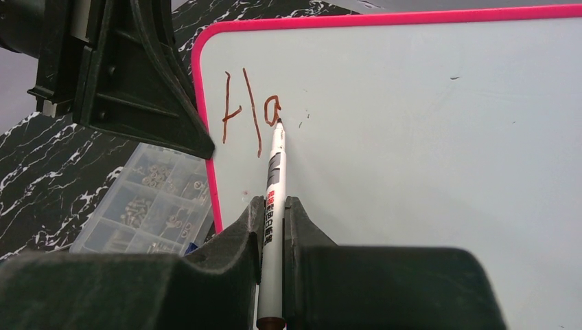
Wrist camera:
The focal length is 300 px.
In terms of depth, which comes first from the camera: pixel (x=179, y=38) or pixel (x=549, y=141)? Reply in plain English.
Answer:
The nearer one is pixel (x=549, y=141).
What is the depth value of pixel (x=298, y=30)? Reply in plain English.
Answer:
About 172 mm.
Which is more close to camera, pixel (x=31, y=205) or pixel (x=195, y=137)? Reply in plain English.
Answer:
Pixel (x=195, y=137) is closest.
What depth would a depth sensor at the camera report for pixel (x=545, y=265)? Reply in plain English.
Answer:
Estimated at 197 mm.
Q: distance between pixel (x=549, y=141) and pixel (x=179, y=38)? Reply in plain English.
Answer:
I get 606 mm.
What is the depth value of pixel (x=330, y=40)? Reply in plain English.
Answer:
Approximately 170 mm.
